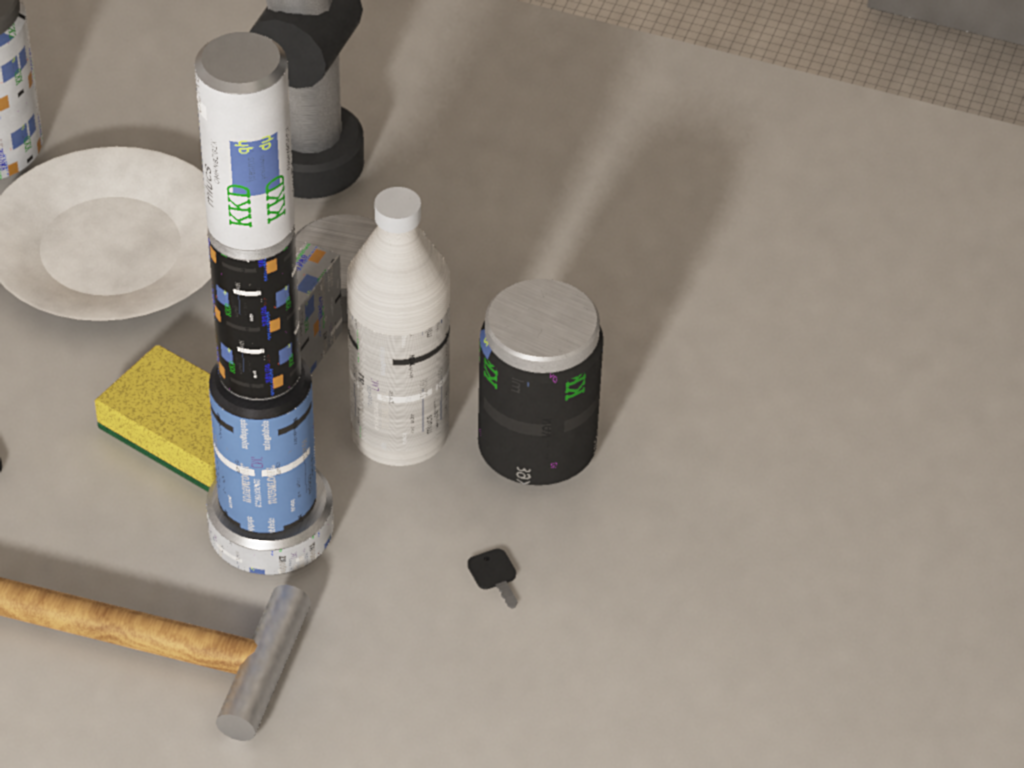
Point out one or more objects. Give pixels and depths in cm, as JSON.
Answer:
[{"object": "bottle", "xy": [399, 337], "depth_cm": 190.0}]

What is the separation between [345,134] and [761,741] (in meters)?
0.607

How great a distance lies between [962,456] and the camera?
201.3 centimetres

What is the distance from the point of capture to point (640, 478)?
1.993 meters

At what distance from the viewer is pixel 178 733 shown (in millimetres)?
1838

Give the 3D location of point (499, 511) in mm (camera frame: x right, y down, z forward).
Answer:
(-9, 88, 1970)

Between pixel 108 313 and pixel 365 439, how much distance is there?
0.224 metres

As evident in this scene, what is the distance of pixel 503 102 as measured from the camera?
2.255 meters

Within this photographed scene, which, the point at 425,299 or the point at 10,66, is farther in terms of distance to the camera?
the point at 10,66

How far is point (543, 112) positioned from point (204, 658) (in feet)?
1.958

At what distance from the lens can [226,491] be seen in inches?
74.25

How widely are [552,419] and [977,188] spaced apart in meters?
0.461

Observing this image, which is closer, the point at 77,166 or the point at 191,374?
the point at 191,374

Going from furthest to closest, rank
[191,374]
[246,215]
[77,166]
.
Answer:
[77,166] → [191,374] → [246,215]

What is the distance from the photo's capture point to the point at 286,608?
1875 mm

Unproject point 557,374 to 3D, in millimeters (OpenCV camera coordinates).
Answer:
(30, -6, 1903)

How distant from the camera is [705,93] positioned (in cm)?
226.7

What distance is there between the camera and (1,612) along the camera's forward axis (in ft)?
6.180
